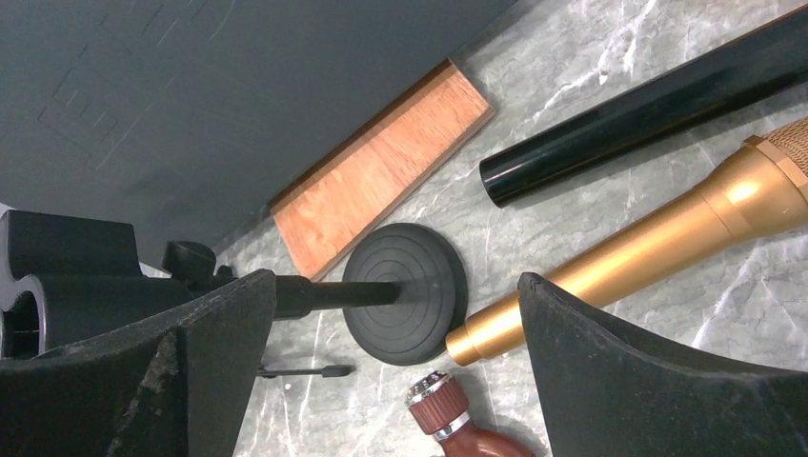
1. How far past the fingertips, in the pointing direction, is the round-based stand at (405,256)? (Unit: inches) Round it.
About 4 in.
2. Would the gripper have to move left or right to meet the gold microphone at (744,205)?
Right.
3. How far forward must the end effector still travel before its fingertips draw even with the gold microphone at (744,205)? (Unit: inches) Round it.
About 2 in.
